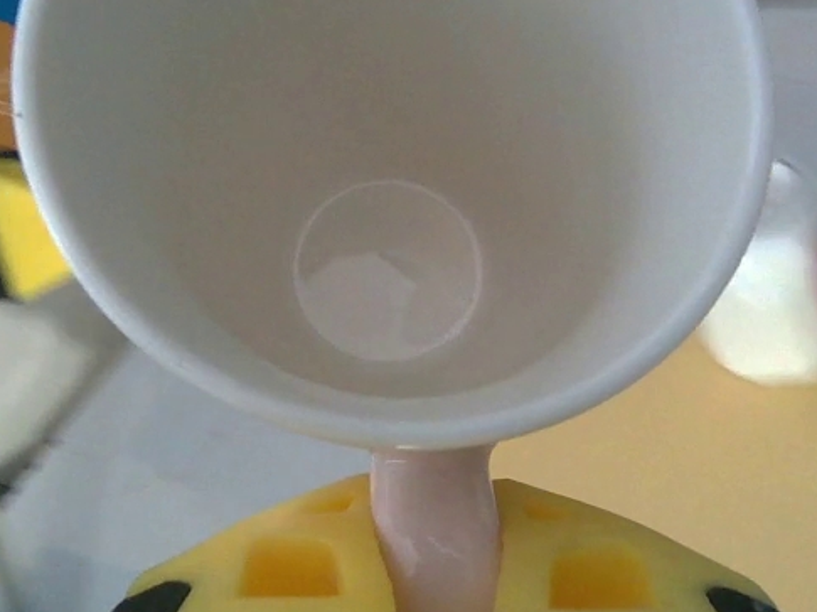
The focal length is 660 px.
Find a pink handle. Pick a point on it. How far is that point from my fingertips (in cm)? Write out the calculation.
Where the fingertips would meet: at (445, 510), depth ≈ 9.4 cm
Pink handle: at (433, 499), depth ≈ 7.4 cm
Forward = object depth - fingertip depth = 7.4 - 9.4 = -2.0 cm
Right of the fingertips ≈ -0.2 cm
Down from the fingertips ≈ -0.8 cm
Straight-line distance = sqrt(forward^2 + right^2 + down^2) = sqrt((-2.0)^2 + (-0.2)^2 + (-0.8)^2) = 2.2 cm
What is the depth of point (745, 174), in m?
0.07
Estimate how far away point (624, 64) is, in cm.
9.0
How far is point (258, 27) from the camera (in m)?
0.10
